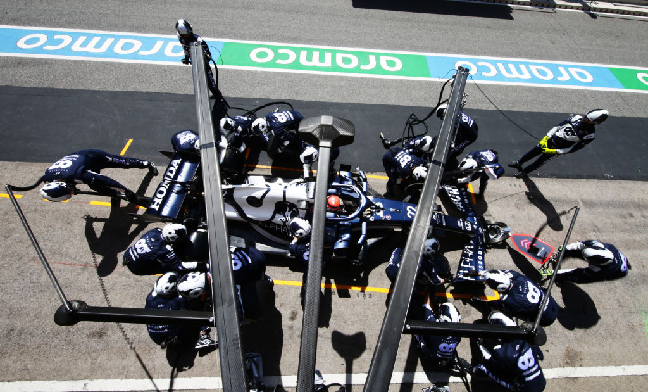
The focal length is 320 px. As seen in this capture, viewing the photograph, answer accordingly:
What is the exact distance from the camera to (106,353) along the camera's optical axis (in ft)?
17.4

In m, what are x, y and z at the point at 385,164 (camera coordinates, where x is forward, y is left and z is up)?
(7.31, -1.43, 0.73)

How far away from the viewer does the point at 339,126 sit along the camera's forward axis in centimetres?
333

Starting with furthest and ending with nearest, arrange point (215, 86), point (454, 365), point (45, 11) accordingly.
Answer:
point (45, 11), point (215, 86), point (454, 365)

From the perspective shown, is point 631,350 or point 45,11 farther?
point 45,11

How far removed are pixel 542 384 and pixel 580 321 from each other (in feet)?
7.22

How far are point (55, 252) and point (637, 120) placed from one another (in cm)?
1613

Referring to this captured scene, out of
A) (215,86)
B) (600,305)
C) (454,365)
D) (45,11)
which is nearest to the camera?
(454,365)

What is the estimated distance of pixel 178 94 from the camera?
945cm

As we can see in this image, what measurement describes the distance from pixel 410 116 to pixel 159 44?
8.95 meters

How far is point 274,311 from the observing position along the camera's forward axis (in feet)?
19.0

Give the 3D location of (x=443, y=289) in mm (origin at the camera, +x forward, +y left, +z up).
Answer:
(6258, -2377, -1844)

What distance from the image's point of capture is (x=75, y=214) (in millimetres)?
6852

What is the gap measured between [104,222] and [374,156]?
648 cm

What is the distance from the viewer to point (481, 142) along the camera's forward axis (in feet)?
29.2

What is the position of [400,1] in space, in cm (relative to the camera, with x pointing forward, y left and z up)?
(1415, -345, 871)

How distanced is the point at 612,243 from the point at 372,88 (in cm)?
738

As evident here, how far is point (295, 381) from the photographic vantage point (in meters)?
5.23

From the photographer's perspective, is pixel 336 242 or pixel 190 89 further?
pixel 190 89

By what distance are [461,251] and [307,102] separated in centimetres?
605

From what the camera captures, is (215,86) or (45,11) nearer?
(215,86)

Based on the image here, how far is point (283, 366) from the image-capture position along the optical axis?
209 inches

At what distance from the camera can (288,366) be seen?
17.5 ft
